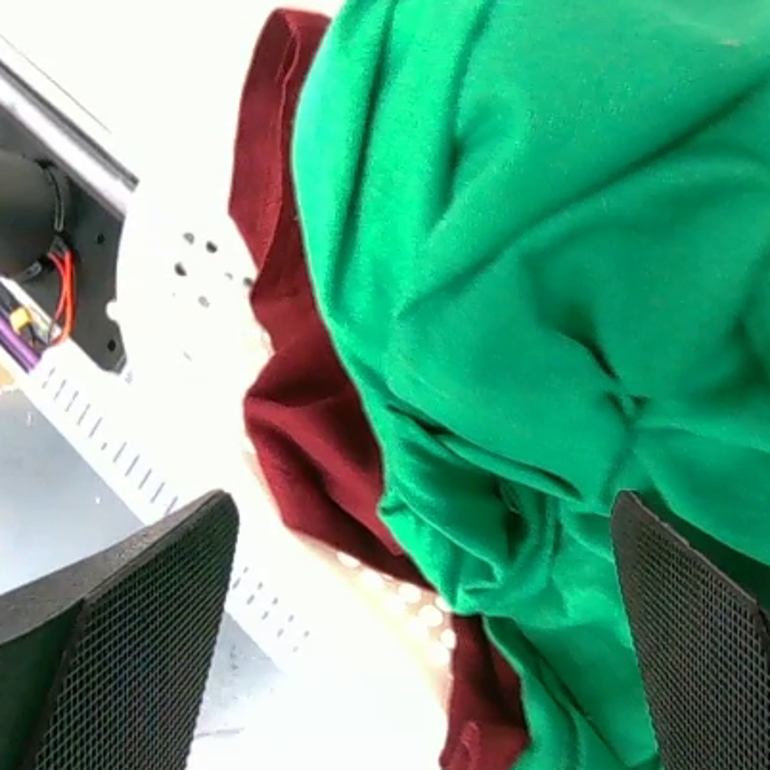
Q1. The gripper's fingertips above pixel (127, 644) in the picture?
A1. Yes.

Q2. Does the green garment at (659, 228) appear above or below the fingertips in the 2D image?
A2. Above.

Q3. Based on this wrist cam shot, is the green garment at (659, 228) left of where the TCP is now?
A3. no

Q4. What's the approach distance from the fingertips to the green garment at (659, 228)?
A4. Roughly 1.5 in.

